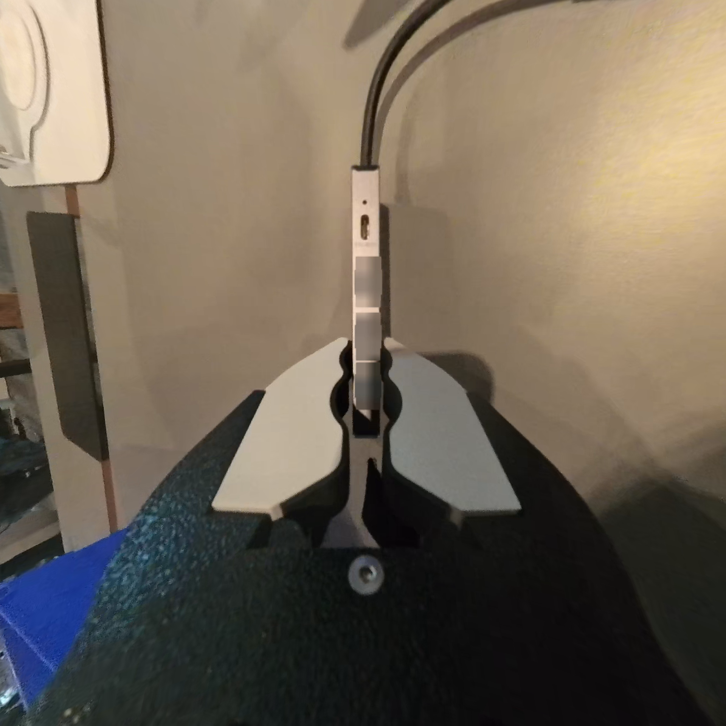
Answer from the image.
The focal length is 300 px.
Pixel [41, 267] has a depth from the camera of 0.32 metres.
The scene depth at pixel [430, 200] is 0.13 metres.
Pixel [673, 530] appears at a camera distance of 0.11 metres.
Pixel [123, 474] is farther from the camera than pixel [195, 98] by 0.14 metres.
The estimated distance from pixel [673, 530] to pixel [41, 267] is 0.52 metres.
The distance from the camera to pixel [365, 202] is 0.11 metres.
